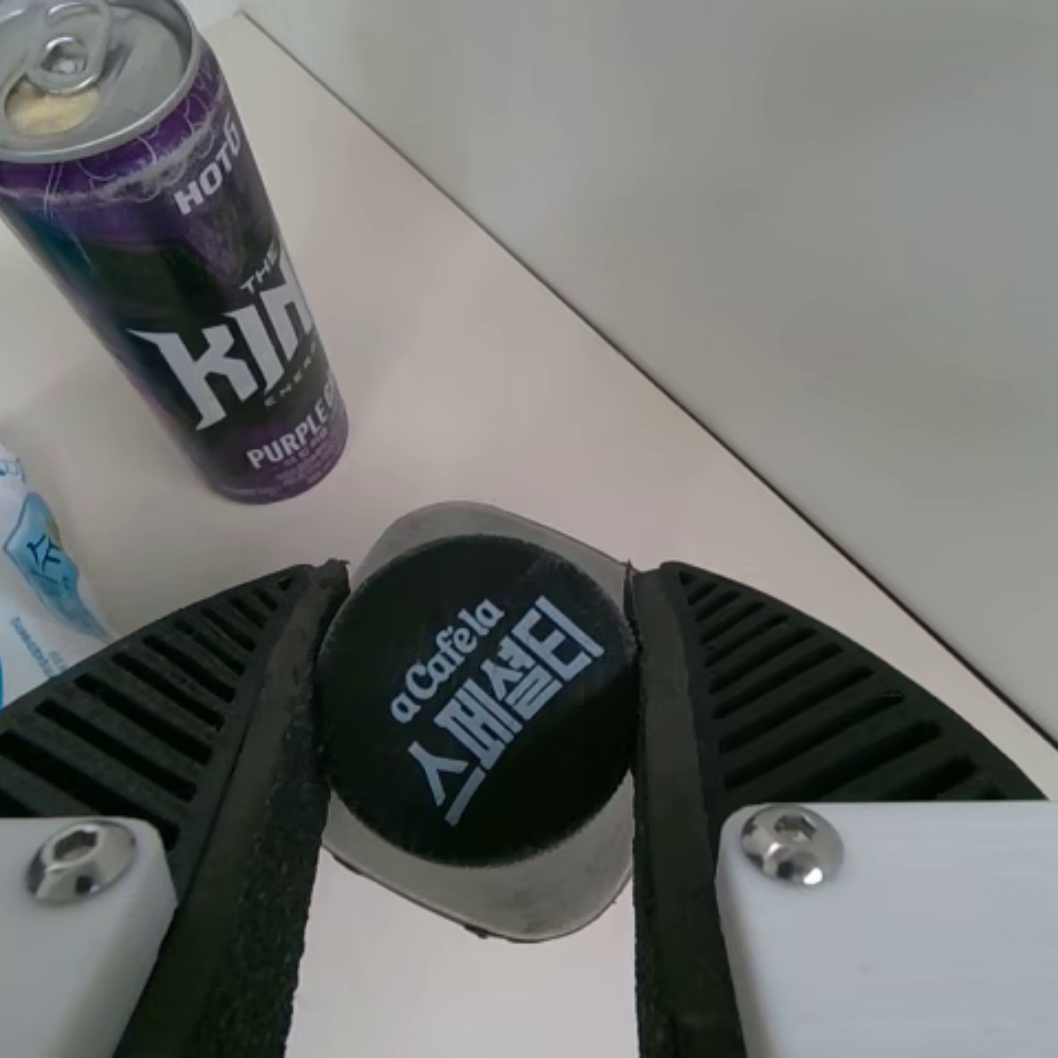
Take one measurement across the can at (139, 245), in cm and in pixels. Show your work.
Actual size ~ 5.3 cm
Opposite edges: (69, 299), (254, 160)
Size in pixels = sqrt((254 - 69)**2 + (299 - 160)**2) = 231 px
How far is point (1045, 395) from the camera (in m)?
0.197
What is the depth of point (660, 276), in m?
0.283
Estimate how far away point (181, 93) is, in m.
0.172
